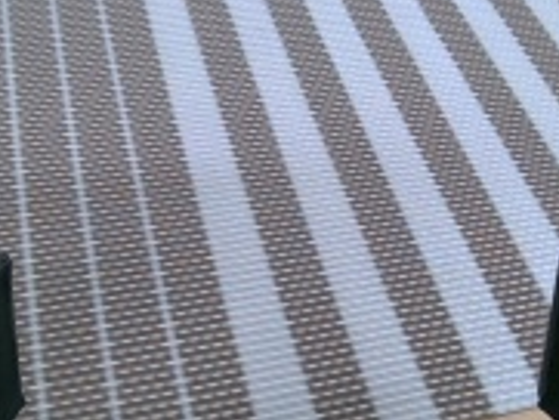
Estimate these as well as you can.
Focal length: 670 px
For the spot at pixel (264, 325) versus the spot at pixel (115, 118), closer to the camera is the spot at pixel (264, 325).
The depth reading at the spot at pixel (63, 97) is 16 centimeters.
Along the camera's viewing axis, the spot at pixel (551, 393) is 10 centimeters out.
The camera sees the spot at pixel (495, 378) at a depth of 13 centimeters.
